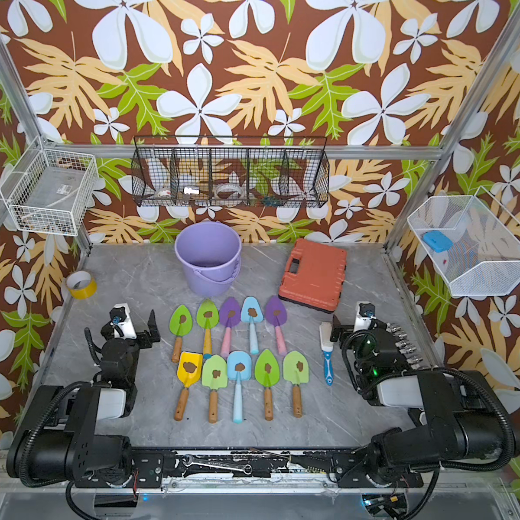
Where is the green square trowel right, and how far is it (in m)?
(296, 369), 0.918 m
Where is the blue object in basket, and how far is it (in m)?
(437, 240), 0.874 m
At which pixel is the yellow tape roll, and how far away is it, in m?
(81, 285), 1.108 m
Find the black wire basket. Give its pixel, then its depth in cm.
(281, 172), 98.1 cm
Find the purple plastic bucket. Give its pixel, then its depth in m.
(212, 265), 0.940 m
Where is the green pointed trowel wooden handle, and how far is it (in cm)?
(267, 369), 91.2 cm
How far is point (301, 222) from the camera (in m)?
1.186
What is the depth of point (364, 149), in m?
0.947
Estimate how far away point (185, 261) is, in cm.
93.9
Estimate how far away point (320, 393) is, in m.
0.877
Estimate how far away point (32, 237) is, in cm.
91.1
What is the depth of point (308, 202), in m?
1.145
